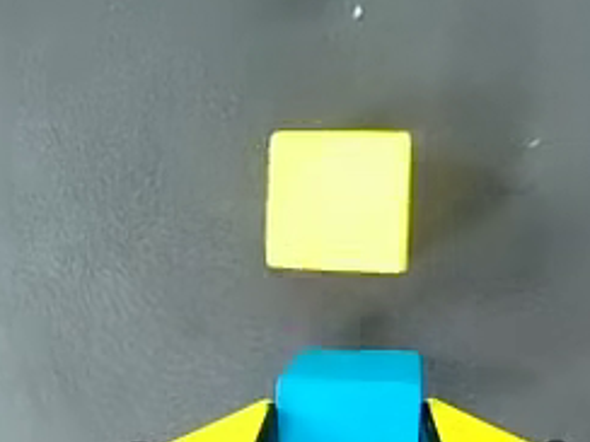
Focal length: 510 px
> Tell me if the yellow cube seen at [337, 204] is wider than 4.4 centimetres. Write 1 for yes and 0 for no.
0
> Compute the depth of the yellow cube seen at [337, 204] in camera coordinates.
Measured from the camera, the yellow cube seen at [337, 204] is 10.8 centimetres away.
